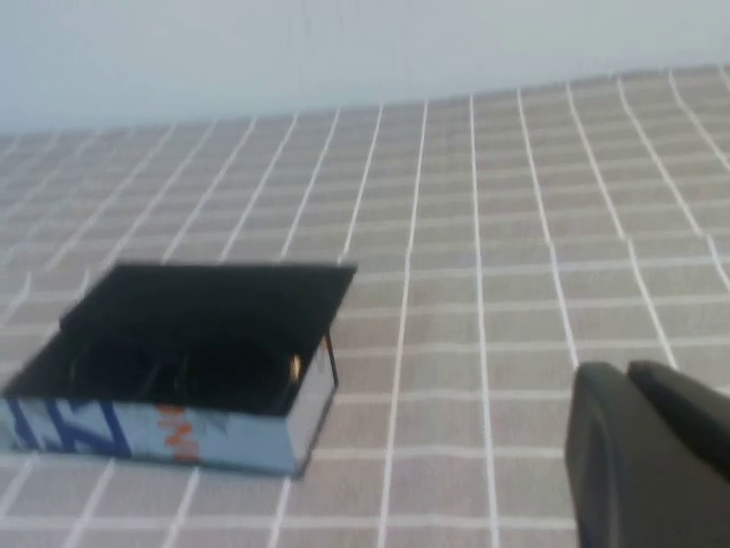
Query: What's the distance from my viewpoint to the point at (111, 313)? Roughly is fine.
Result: Depth: 41 centimetres.
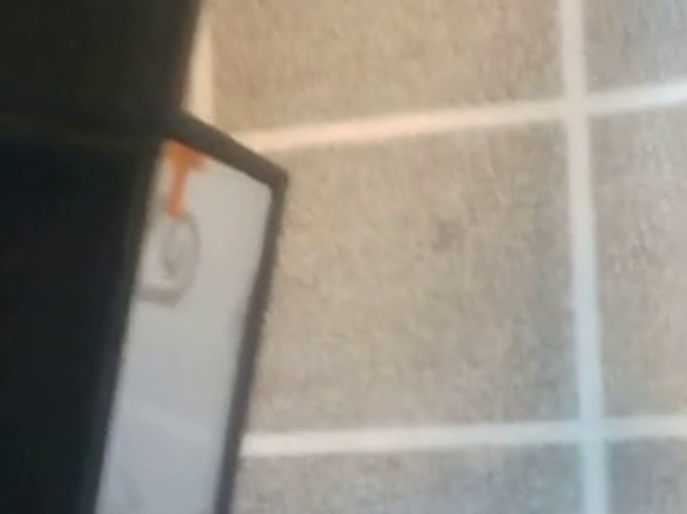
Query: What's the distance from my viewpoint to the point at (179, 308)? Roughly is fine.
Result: Depth: 16 centimetres.
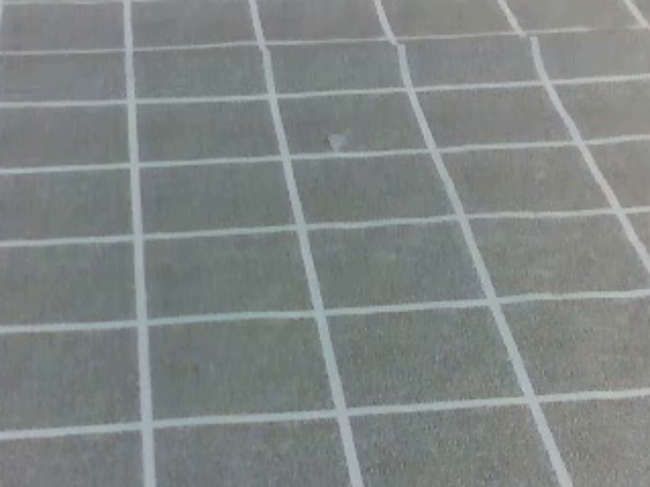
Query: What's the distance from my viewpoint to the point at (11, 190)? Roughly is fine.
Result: Depth: 38 centimetres.
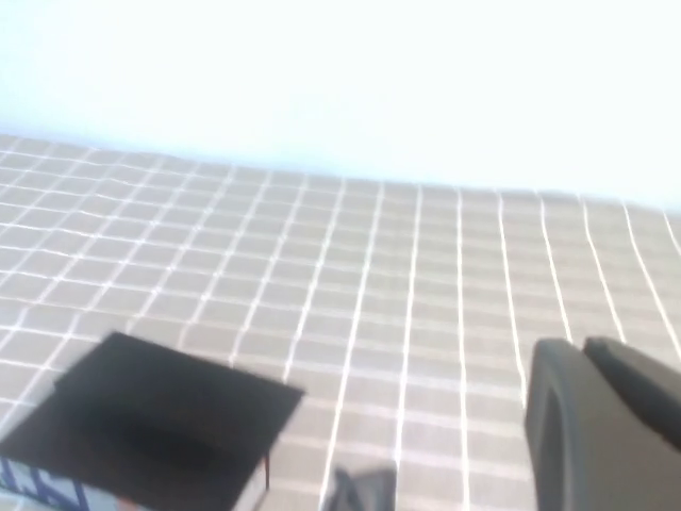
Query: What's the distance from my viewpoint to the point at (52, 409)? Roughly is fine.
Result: Depth: 44 centimetres.
